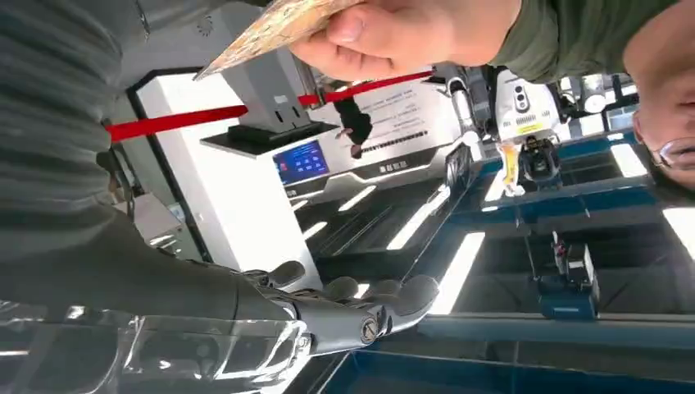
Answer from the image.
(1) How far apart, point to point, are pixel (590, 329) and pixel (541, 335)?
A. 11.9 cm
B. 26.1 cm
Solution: B
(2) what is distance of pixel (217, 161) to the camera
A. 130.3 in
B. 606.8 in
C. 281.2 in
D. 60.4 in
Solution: A
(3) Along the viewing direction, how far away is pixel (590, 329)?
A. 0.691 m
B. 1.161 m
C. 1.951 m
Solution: C
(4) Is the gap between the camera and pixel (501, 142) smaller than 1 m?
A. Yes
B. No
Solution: B
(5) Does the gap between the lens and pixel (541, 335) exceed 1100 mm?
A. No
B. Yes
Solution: B
